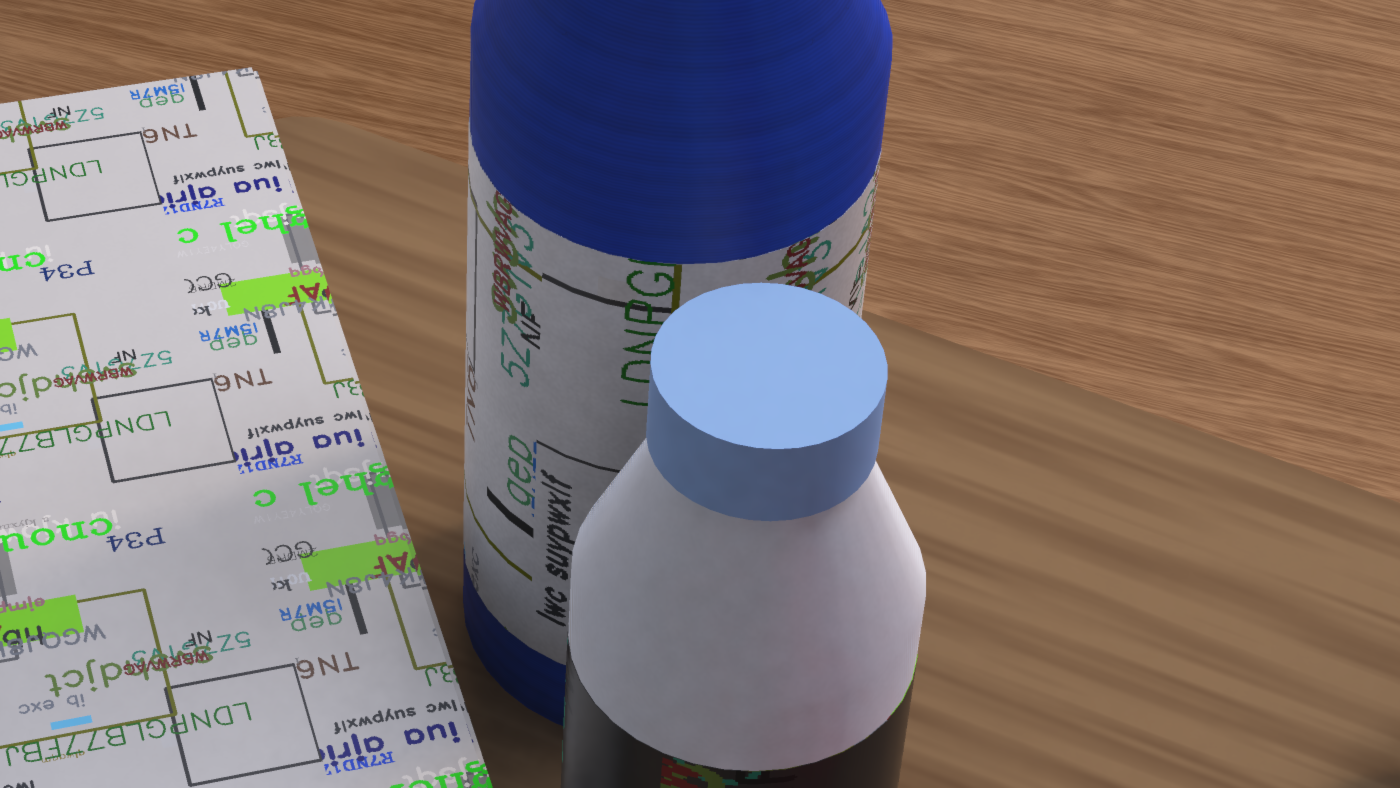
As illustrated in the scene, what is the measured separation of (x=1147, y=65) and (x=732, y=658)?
176.4 cm

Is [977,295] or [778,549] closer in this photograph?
[778,549]

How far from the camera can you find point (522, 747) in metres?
0.57

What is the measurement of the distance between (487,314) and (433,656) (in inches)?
2.20

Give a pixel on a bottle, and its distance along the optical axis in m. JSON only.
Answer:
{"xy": [747, 564], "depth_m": 0.452}

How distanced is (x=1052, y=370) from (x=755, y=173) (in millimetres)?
1514

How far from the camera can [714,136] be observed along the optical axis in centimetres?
48.2

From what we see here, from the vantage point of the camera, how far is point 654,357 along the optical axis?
1.472 feet

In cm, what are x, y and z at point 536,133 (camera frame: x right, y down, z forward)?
(-2.2, -3.6, 48.9)

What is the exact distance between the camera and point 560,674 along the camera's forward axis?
56.2 cm

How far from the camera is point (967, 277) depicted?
203.9cm

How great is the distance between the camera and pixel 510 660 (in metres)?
0.57

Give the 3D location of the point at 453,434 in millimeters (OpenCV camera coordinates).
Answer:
(-43, 7, 616)

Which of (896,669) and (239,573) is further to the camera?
(239,573)

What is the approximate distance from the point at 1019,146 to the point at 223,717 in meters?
1.62

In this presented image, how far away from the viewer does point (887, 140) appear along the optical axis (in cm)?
212.1

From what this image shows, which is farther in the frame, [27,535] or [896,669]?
[27,535]

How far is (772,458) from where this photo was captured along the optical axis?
440 millimetres
